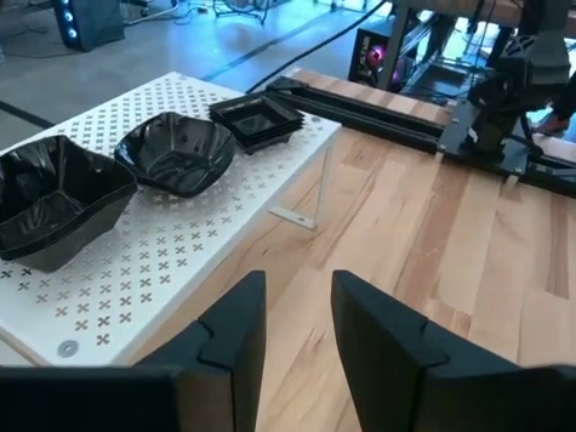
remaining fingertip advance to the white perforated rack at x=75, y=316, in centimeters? The white perforated rack at x=75, y=316: 8.4 cm.
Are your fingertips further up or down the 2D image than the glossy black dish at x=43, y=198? In the 2D image, the fingertips appear further down.
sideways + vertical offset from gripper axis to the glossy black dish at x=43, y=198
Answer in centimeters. Go 16.4 cm left and 2.1 cm down.
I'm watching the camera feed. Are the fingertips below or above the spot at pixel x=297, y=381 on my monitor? The fingertips appear above the spot at pixel x=297, y=381 in the photo.
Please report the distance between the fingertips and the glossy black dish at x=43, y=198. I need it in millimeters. That's about 230 mm.
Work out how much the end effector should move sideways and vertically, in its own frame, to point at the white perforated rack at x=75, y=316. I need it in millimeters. It's 113 mm left and 64 mm down.
